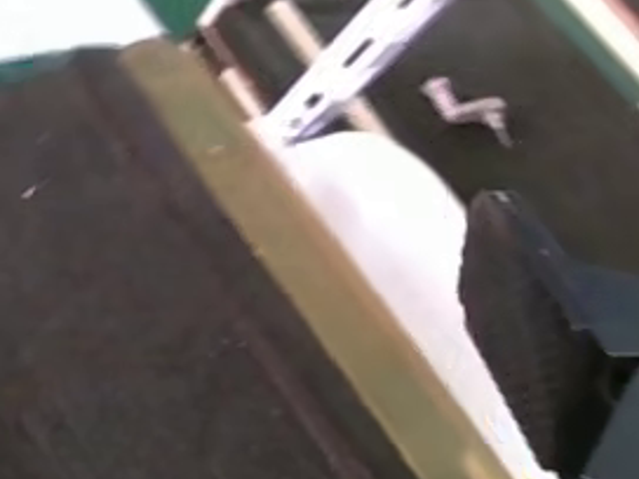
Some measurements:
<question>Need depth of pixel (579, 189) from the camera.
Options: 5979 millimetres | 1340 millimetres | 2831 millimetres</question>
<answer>1340 millimetres</answer>
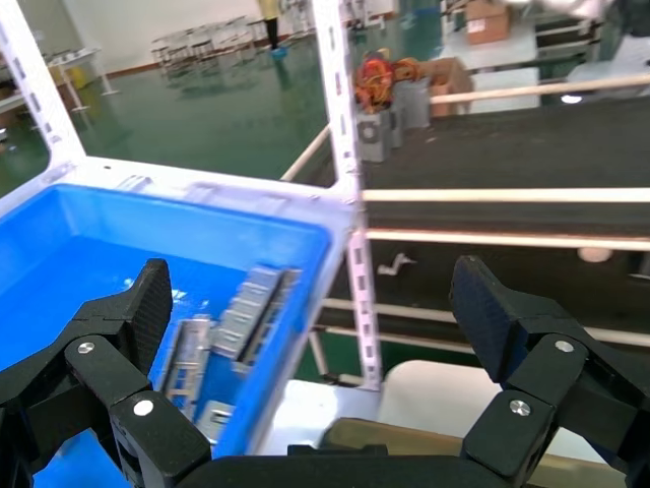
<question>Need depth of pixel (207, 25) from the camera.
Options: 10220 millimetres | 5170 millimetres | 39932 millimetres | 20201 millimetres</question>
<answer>5170 millimetres</answer>
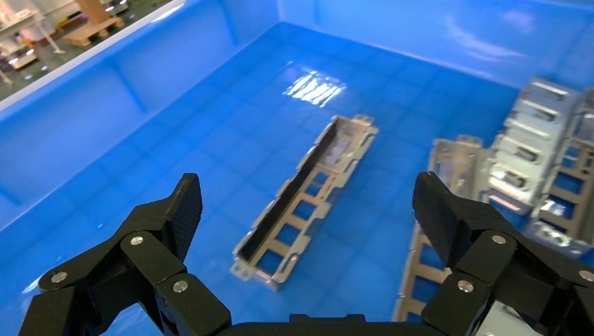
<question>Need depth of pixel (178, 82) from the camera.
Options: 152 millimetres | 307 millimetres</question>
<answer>307 millimetres</answer>
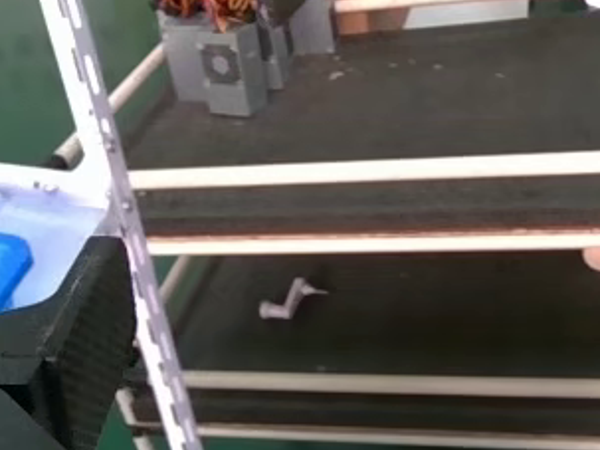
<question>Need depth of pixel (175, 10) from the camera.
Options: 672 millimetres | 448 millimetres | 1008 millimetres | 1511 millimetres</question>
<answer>1511 millimetres</answer>
